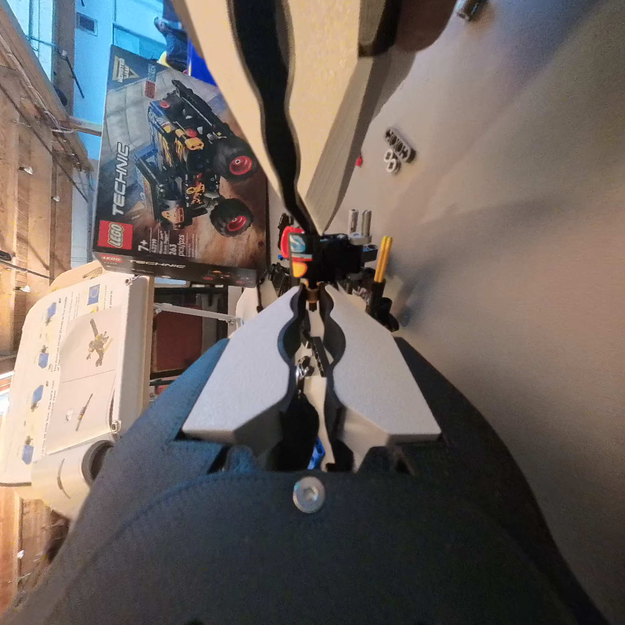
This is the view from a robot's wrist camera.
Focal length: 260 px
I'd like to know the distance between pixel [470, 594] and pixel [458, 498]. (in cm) 1.3 centimeters
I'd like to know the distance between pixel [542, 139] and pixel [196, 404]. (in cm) 14.6 centimeters
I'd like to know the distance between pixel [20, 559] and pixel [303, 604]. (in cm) 787.6 centimeters
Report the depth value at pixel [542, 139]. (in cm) 9.5 centimeters
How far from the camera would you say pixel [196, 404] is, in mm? 70 millimeters
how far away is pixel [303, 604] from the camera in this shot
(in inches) 1.5 inches
